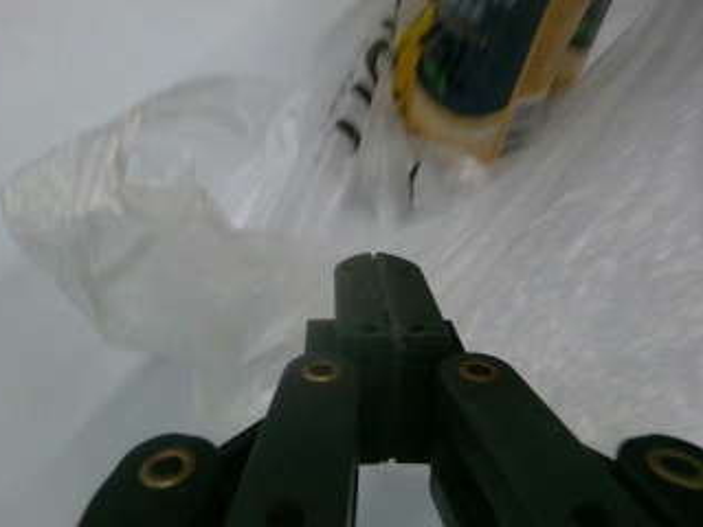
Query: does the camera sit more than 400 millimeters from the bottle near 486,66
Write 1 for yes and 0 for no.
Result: 0
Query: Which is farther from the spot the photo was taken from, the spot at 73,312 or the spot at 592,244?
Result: The spot at 592,244 is more distant.
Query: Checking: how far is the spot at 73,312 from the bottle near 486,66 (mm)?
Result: Roughly 172 millimeters.
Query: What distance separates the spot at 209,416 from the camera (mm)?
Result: Somewhere near 155 millimeters.
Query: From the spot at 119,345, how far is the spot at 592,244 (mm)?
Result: Roughly 196 millimeters.
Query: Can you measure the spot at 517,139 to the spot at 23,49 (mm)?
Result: Roughly 255 millimeters.
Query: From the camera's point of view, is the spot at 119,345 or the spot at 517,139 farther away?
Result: The spot at 517,139 lies farther out.
